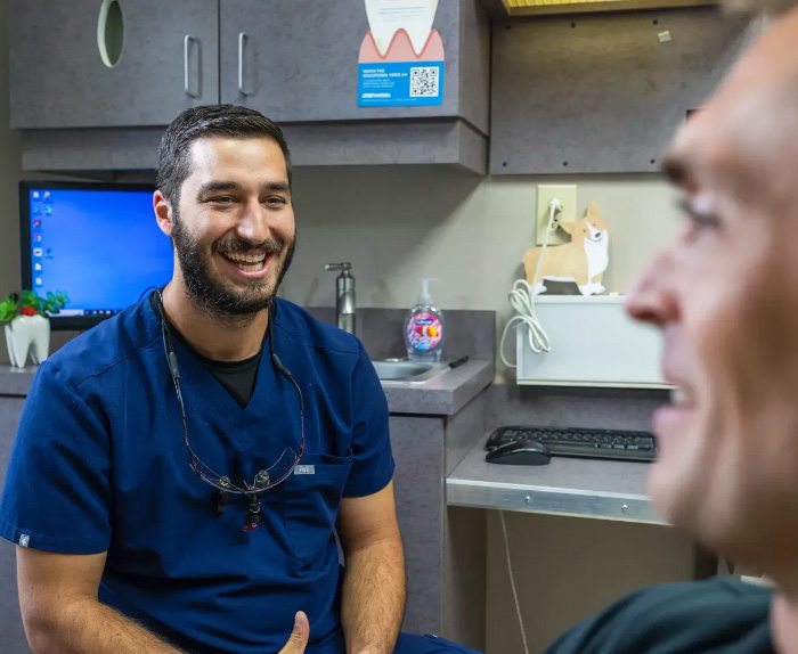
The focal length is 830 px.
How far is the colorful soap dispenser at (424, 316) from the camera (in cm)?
192.7
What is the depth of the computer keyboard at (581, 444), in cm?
171.2
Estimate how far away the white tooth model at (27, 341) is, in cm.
177.8
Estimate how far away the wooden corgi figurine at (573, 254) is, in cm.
188.3
